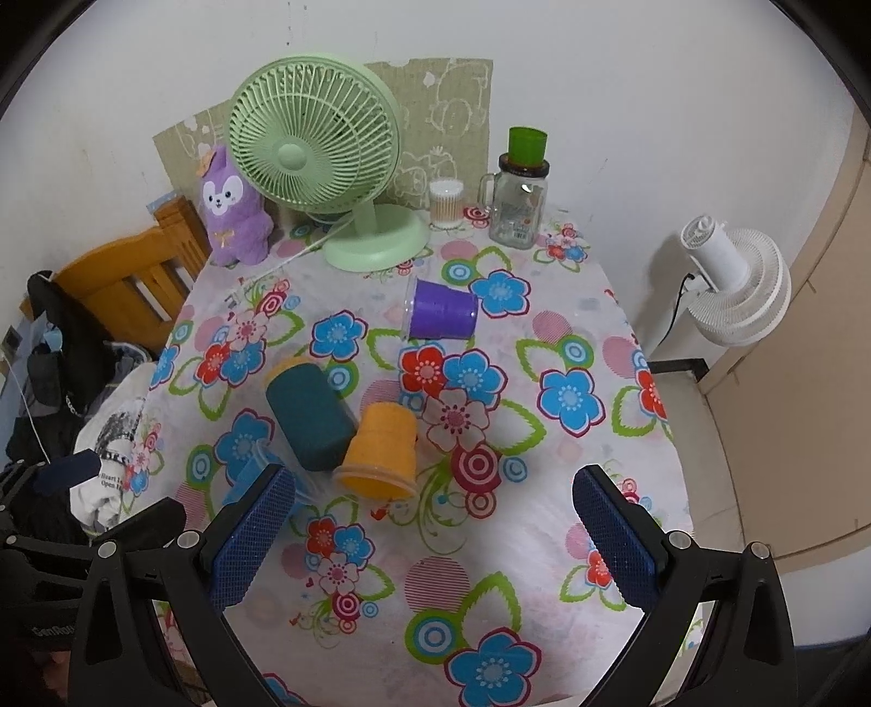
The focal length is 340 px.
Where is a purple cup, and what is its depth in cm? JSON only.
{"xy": [436, 310], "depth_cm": 35.5}
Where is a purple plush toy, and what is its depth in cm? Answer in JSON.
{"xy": [240, 227], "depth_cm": 45.1}
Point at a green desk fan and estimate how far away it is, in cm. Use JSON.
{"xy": [313, 123], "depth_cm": 24.4}
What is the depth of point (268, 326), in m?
0.43
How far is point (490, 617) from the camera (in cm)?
23.8
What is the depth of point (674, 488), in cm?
28.5
